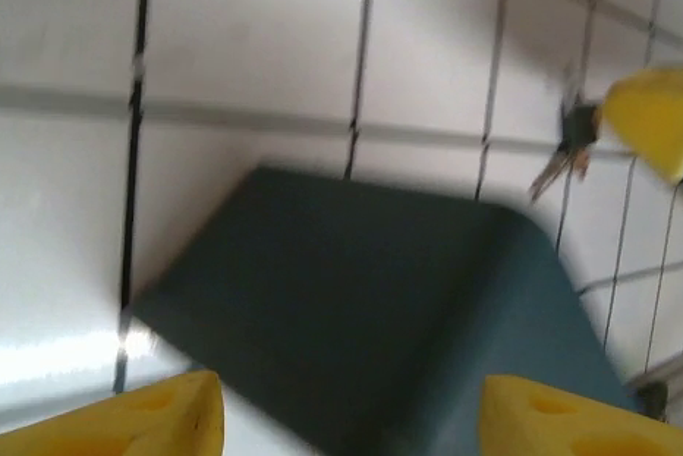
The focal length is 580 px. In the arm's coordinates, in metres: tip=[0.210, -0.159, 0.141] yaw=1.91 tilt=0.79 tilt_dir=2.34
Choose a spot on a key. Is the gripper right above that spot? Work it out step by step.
Key: at (553, 175)
Going straight down, the gripper lands at: (79, 248)
Error right in the image ~ 0.297 m
Error up in the image ~ -0.002 m
Image right, in the arm's axes = (cos(yaw), sin(yaw)) = (cos(1.91), sin(1.91)) = (-0.333, 0.943)
Image up, in the arm's axes = (-sin(yaw), cos(yaw)) = (-0.943, -0.333)
Move = error right * image right + error up * image up = 0.297 * (-0.333, 0.943) + (-0.002) * (-0.943, -0.333) = (-0.097, 0.281) m
Goal = tip + move = (0.210, -0.159) + (-0.097, 0.281) = (0.113, 0.122) m
Length of the move = sqrt((-0.097)**2 + 0.281**2) = 0.297 m
Lined up (within 0.02 m)? 0.297 >= 0.02, so no
